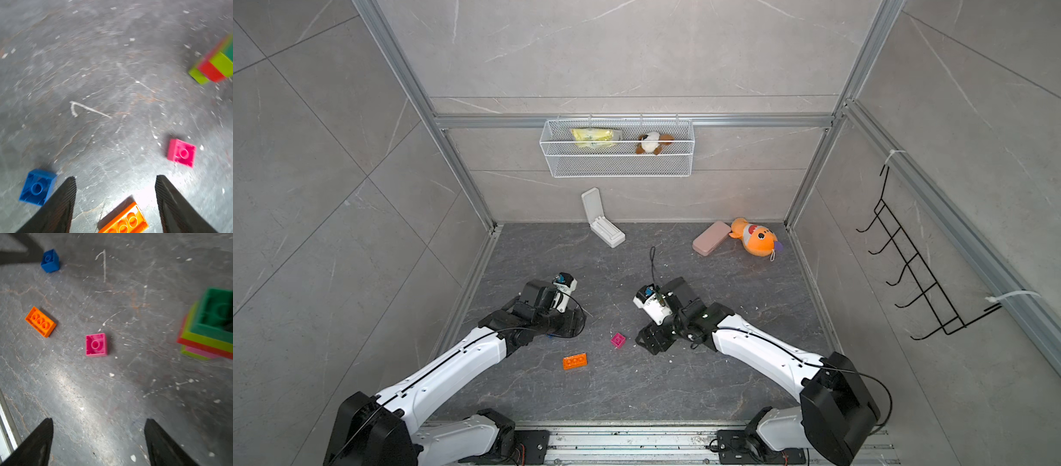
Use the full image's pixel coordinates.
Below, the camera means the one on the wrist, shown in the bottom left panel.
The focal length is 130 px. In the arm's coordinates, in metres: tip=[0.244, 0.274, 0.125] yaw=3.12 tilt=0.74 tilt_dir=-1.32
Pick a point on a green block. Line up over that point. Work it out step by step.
Green block: pixel (219, 334)
Going straight down, the gripper lands at: (119, 403)
Offset right in the image ≈ 0.093 m
Offset up in the image ≈ 0.063 m
Image right, in the arm's axes = (cos(yaw), sin(yaw)) = (cos(3.12), sin(3.12)) = (-1.000, 0.022)
Image up, in the arm's axes = (-sin(yaw), cos(yaw)) = (-0.022, -1.000)
Move = offset right × image right + offset up × image up = 0.093 × (-1.000, 0.022) + 0.063 × (-0.022, -1.000) = (-0.094, -0.061) m
New position = tip + move = (0.244, 0.274) + (-0.094, -0.061) = (0.150, 0.213) m
Length of the move = √((-0.094)² + (-0.061)²) = 0.112 m
Lined up already (within 0.02 m)? 0.112 ≥ 0.02, so no
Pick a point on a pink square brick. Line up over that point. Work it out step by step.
Pink square brick: pixel (96, 345)
Going straight down, the gripper lands at: (119, 403)
Offset right in the image ≈ -0.033 m
Offset up in the image ≈ 0.084 m
Image right, in the arm's axes = (cos(yaw), sin(yaw)) = (cos(3.12), sin(3.12)) = (-1.000, 0.022)
Image up, in the arm's axes = (-sin(yaw), cos(yaw)) = (-0.022, -1.000)
Move = offset right × image right + offset up × image up = -0.033 × (-1.000, 0.022) + 0.084 × (-0.022, -1.000) = (0.031, -0.085) m
New position = tip + move = (0.244, 0.274) + (0.031, -0.085) = (0.275, 0.189) m
Length of the move = √(0.031² + (-0.085)²) = 0.090 m
Lined up already (within 0.02 m)? 0.090 ≥ 0.02, so no
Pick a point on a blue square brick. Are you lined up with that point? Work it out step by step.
Blue square brick: pixel (50, 261)
Going straight down, the gripper lands at: (119, 403)
Offset right in the image ≈ -0.130 m
Offset up in the image ≈ 0.254 m
Image right, in the arm's axes = (cos(yaw), sin(yaw)) = (cos(3.12), sin(3.12)) = (-1.000, 0.022)
Image up, in the arm's axes = (-sin(yaw), cos(yaw)) = (-0.022, -1.000)
Move = offset right × image right + offset up × image up = -0.130 × (-1.000, 0.022) + 0.254 × (-0.022, -1.000) = (0.124, -0.257) m
New position = tip + move = (0.244, 0.274) + (0.124, -0.257) = (0.368, 0.017) m
Length of the move = √(0.124² + (-0.257)²) = 0.285 m
Lined up (within 0.02 m)? 0.285 ≥ 0.02, so no
